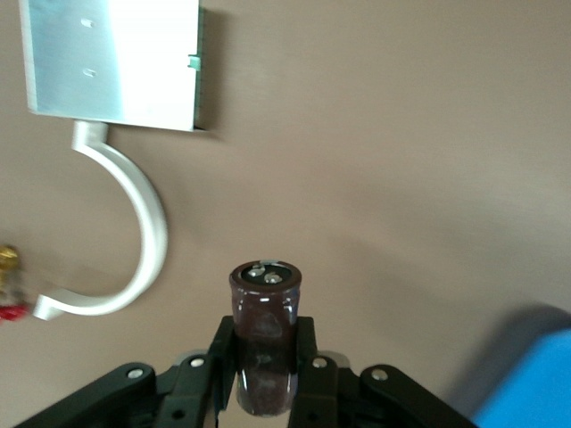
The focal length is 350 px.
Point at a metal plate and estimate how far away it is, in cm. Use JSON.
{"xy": [108, 60], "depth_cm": 24.8}
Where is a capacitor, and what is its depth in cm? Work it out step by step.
Pixel: (264, 285)
Opposite edges: (237, 338), (295, 338)
Apparent span = 295 - 237 = 58 px
Actual span ~ 2.3 cm
Distance = focal length * actual span / apparent span = 350 * 2.3 / 58 = 13.9 cm
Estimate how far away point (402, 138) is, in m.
0.272
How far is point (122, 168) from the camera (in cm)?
28.7
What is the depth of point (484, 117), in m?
0.261
